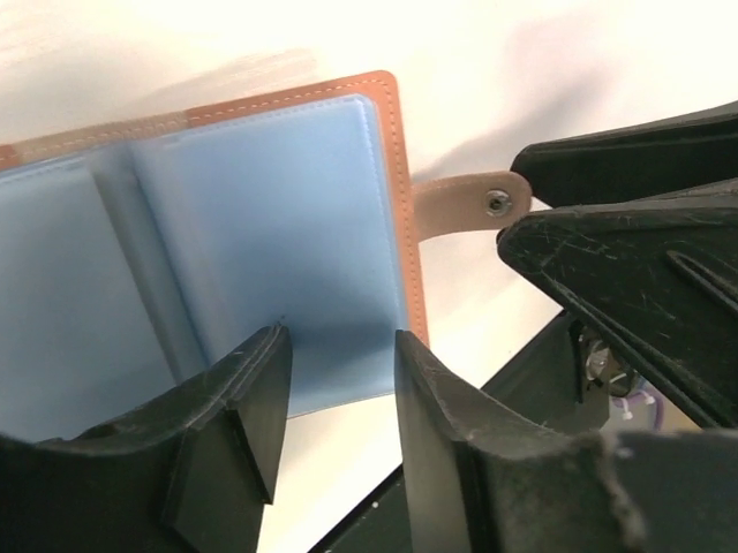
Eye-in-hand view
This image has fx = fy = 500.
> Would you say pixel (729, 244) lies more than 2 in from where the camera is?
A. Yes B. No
A
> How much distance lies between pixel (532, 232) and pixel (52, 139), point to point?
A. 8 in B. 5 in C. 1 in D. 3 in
B
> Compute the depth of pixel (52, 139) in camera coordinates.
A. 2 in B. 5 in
B
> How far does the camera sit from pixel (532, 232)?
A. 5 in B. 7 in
A
